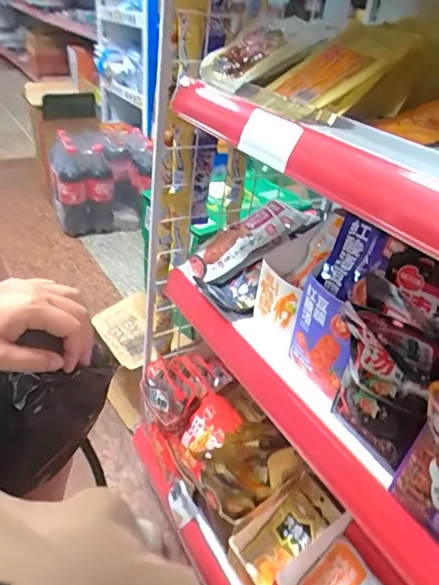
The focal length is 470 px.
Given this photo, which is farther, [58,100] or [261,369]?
[58,100]

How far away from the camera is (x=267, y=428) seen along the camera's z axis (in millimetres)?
631

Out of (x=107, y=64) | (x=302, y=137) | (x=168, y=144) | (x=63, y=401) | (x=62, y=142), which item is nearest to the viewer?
(x=302, y=137)

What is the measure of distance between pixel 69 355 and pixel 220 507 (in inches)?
12.45

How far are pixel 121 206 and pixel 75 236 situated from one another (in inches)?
12.26

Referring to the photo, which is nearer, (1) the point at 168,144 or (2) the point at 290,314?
(2) the point at 290,314

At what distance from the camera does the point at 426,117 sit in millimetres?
426

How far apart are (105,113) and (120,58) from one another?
0.310m

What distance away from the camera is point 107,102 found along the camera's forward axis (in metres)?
2.125

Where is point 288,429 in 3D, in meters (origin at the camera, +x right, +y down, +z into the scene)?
(0.070, 0.140, 0.480)

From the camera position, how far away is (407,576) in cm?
37.4

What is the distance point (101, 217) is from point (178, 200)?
40.07 inches

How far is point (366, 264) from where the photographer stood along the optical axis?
17.90 inches

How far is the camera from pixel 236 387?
0.755 meters

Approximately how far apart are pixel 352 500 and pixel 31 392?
301 mm

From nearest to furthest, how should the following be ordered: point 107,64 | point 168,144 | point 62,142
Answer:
point 168,144 < point 62,142 < point 107,64

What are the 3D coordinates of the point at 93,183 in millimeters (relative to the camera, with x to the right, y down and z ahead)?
(-396, -344, 1490)

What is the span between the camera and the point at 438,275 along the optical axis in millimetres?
335

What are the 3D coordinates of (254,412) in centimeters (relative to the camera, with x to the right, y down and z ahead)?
(5.6, 19.0, 74.3)

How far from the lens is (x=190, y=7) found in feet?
1.722

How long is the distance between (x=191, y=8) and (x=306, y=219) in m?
0.297

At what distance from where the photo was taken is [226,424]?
686 millimetres

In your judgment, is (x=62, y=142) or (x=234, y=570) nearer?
(x=234, y=570)
